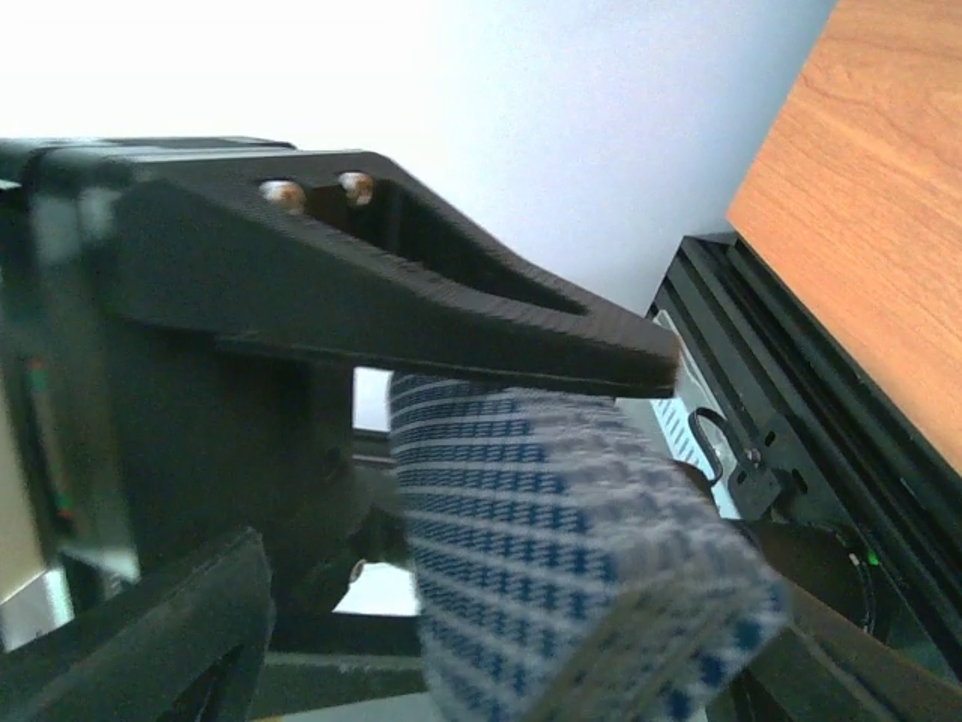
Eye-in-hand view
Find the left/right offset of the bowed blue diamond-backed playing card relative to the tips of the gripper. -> right: 0.9 centimeters
